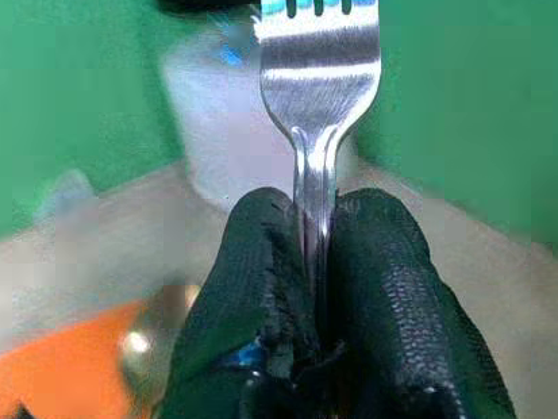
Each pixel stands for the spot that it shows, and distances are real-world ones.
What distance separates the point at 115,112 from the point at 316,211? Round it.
About 30 cm apart.
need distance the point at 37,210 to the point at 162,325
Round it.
Best guess: 15 cm.
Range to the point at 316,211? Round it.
Approximately 10 cm.
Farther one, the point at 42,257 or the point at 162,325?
The point at 42,257, it's more distant.
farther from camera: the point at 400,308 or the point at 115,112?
Probably the point at 115,112.
